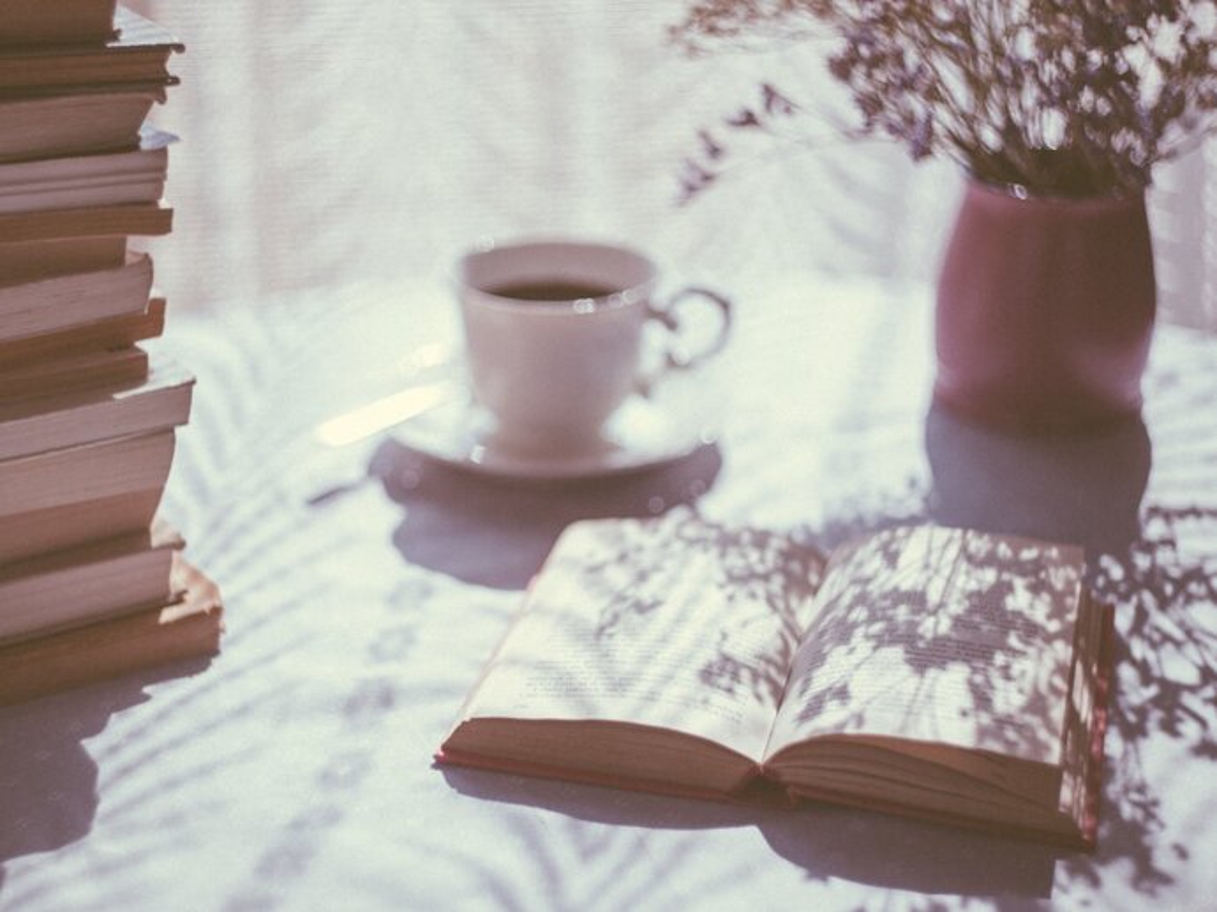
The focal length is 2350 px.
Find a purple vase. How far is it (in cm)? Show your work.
Location: (1045, 311)
Endpoints: (1020, 429), (1067, 198)
Span in the image = sqrt((1067 - 1020)^2 + (429 - 198)^2) = 236 px
True span ≈ 10.6 cm
Depth = focal length * true span / span in the image = 2350 * 10.6 / 236 = 105.6 cm
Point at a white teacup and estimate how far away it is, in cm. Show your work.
Location: (563, 336)
Endpoints: (468, 360), (722, 297)
Span in the image = sqrt((722 - 468)^2 + (360 - 297)^2) = 262 px
True span ≈ 11.8 cm
Depth = focal length * true span / span in the image = 2350 * 11.8 / 262 = 105.8 cm
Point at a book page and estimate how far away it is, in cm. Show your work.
Location: (657, 630)
Endpoints: (491, 662), (808, 605)
Span in the image = sqrt((808 - 491)^2 + (662 - 605)^2) = 322 px
True span ≈ 12.4 cm
Depth = focal length * true span / span in the image = 2350 * 12.4 / 322 = 90.5 cm
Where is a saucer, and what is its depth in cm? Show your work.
Location: (598, 457)
Endpoints: (397, 440), (711, 440)
Span in the image = 711 - 397 = 314 px
True span ≈ 14.3 cm
Depth = focal length * true span / span in the image = 2350 * 14.3 / 314 = 107.0 cm
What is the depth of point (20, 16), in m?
0.828
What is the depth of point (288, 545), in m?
1.004
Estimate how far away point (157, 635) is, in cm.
91.2
